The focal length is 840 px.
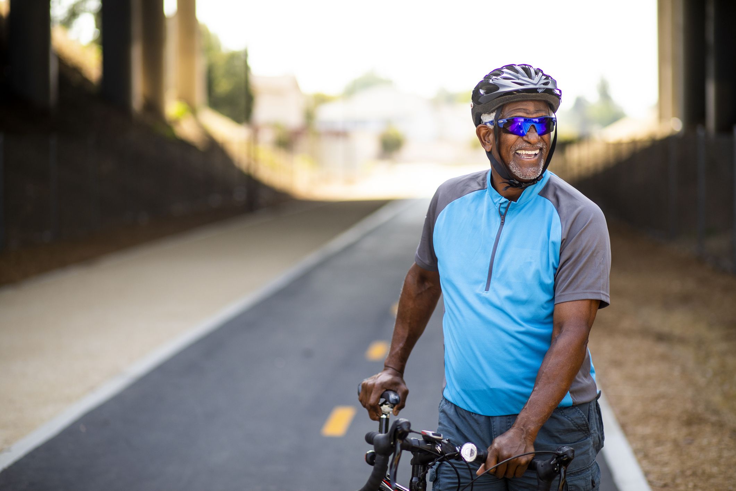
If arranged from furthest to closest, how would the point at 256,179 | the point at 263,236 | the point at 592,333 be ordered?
the point at 256,179 > the point at 263,236 > the point at 592,333

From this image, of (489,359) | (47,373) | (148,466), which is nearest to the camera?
(489,359)

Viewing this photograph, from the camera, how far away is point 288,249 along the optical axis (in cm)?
1802

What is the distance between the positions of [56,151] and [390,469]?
70.9 feet

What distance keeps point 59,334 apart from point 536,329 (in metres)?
8.21

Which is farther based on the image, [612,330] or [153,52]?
[153,52]

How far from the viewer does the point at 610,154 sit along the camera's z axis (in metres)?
29.5

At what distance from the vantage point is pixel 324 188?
4709 centimetres

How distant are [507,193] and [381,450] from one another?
960mm

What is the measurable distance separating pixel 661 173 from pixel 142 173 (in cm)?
1532

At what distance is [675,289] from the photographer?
492 inches

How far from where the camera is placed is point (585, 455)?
9.00 ft

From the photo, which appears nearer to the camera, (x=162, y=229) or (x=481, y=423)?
(x=481, y=423)

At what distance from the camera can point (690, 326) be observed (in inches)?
393

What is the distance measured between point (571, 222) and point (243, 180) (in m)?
34.6

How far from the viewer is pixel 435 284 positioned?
316cm

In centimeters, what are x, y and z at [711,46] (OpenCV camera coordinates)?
(1009, -584, 2473)

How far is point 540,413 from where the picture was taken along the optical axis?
2500 mm

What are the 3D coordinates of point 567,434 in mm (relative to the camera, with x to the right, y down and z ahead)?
(648, 612, 2727)

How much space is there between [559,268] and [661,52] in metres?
48.4

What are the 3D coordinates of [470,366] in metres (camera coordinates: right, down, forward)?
(0.33, 0.39, 2.74)

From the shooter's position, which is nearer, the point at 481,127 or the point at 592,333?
the point at 481,127

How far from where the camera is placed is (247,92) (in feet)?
94.8
